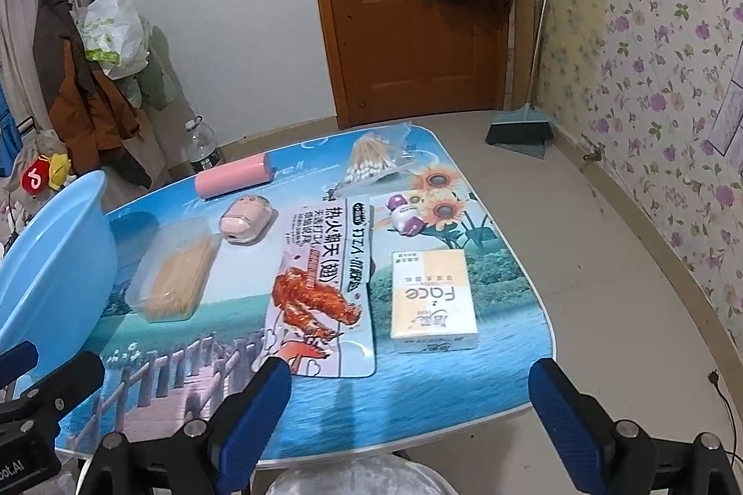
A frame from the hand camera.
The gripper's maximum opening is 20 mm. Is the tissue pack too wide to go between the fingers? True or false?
True.
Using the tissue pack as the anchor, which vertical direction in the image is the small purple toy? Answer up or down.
Up.
